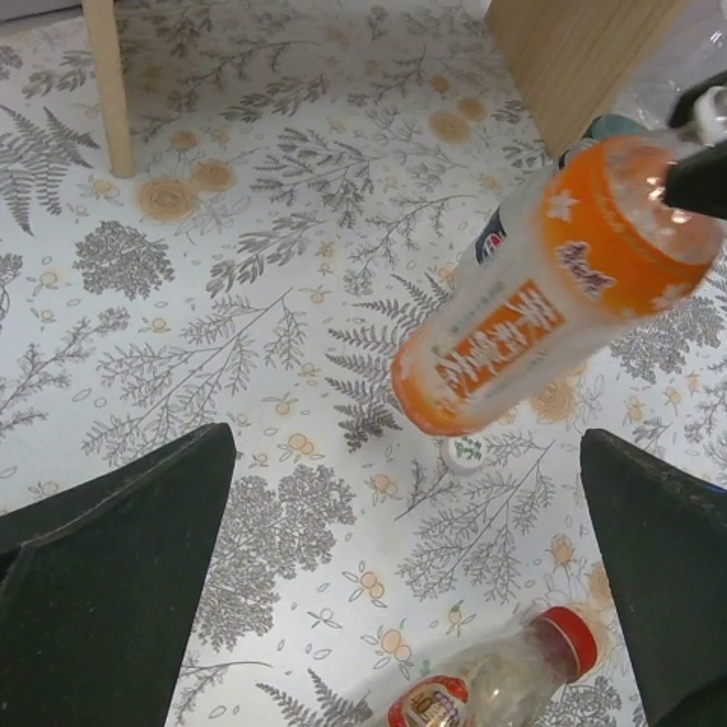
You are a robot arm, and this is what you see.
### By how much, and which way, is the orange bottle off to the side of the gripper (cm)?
6 cm to the right.

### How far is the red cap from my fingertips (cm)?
About 26 cm.

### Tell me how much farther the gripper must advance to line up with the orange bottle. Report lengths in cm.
About 7 cm.

